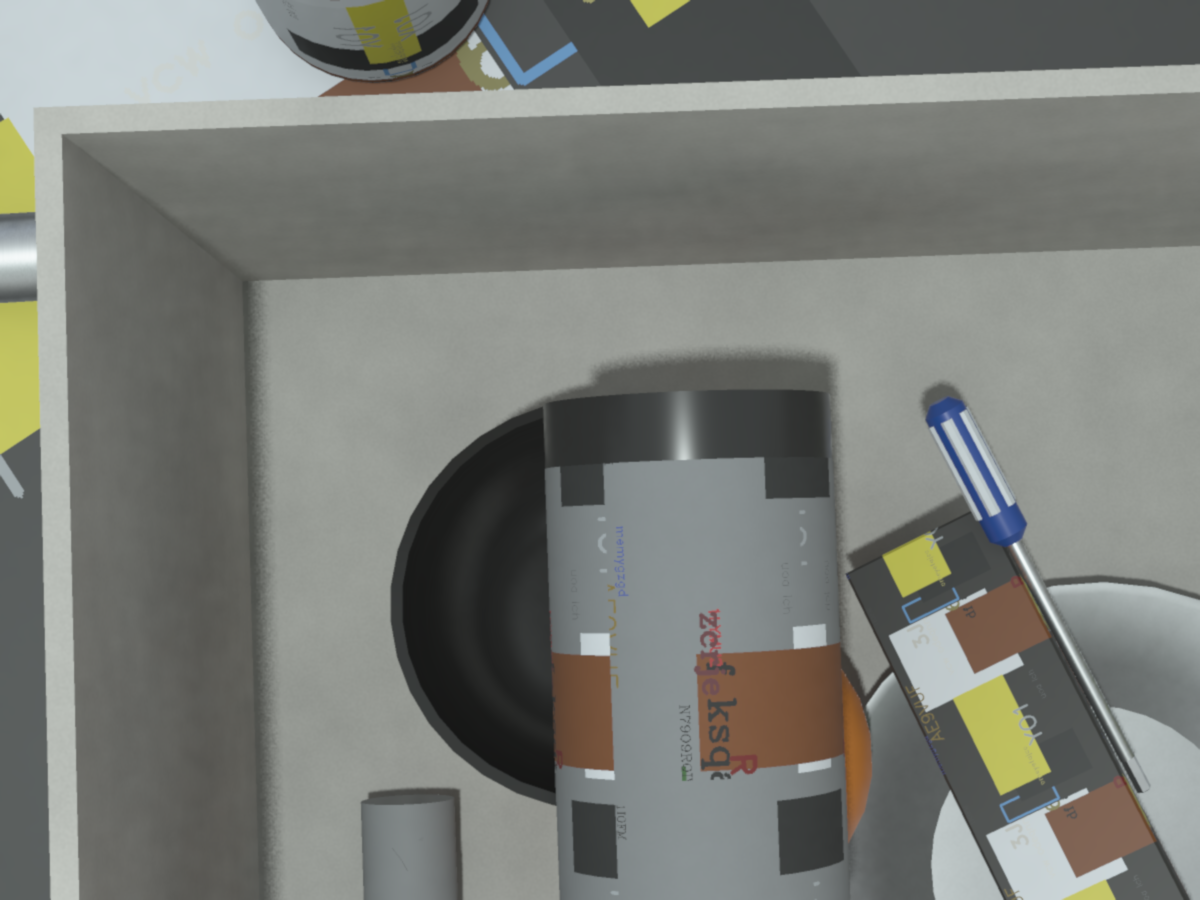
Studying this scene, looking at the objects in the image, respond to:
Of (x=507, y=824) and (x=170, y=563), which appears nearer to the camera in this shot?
(x=170, y=563)

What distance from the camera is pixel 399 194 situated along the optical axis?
50.9 cm

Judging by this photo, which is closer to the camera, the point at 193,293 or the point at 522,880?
the point at 193,293

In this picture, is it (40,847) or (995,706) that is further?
(40,847)

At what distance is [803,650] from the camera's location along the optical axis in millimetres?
469

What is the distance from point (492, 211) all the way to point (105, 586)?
0.15 m

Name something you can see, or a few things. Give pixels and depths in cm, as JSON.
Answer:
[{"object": "screwdriver", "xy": [1008, 533], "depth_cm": 56.8}]

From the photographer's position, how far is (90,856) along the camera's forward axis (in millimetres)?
429

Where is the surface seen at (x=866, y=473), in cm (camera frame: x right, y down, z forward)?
(8.1, 0.7, 64.1)

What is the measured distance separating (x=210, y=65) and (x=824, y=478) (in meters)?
0.27

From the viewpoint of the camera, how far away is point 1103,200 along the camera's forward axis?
1.822 ft

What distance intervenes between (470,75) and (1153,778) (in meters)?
0.30

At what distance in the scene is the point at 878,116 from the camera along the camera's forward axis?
440 millimetres

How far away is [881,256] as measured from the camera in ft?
2.11

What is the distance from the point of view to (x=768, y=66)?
25.64 inches

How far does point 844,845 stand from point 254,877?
21.7cm

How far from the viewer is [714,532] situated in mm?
461

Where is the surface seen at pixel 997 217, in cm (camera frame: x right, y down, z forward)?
(10.8, -6.3, 57.7)
